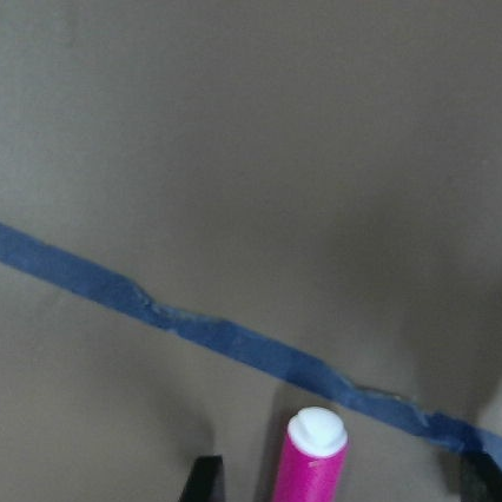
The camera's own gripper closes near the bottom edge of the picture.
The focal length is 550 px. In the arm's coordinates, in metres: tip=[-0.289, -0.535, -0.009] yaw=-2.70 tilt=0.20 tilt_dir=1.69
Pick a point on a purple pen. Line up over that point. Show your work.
Purple pen: at (315, 447)
Going straight down, the gripper lands at: (340, 480)
Offset right in the image ≈ -0.006 m
Offset up in the image ≈ 0.024 m
Image right, in the arm's axes = (cos(yaw), sin(yaw)) = (cos(-2.70), sin(-2.70)) = (-0.904, -0.427)
Image up, in the arm's axes = (-sin(yaw), cos(yaw)) = (0.427, -0.904)
Move = offset right · image right + offset up · image up = -0.006 · (-0.904, -0.427) + 0.024 · (0.427, -0.904) = (0.016, -0.019) m
Target = tip + move = (-0.289, -0.535) + (0.016, -0.019) = (-0.273, -0.554) m
Distance to move = √(0.016² + (-0.019)²) = 0.025 m
Lined up before the move (within 0.02 m)? 0.025 ≥ 0.02, so no
